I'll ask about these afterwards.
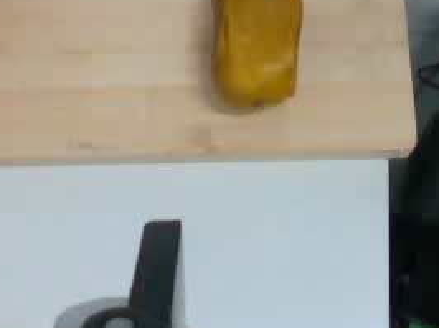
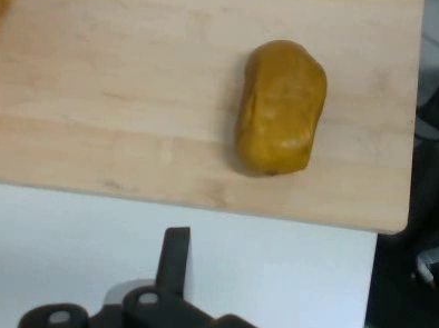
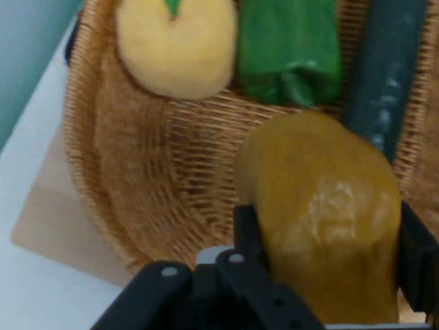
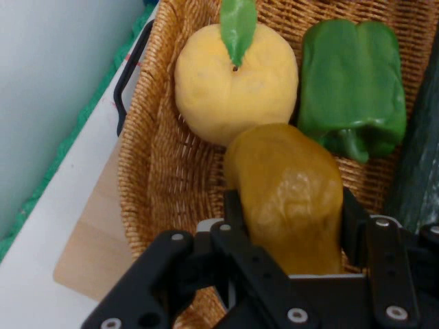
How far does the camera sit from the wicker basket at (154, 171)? 27.2 cm.
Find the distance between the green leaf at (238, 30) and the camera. 25.3 cm.
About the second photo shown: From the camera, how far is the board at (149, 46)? 48.6 cm.
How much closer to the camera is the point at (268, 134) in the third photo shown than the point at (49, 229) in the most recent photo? 12.8 cm.
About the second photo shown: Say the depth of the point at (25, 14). 48.6 cm.
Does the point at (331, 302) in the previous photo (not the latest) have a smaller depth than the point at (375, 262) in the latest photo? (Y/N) N.
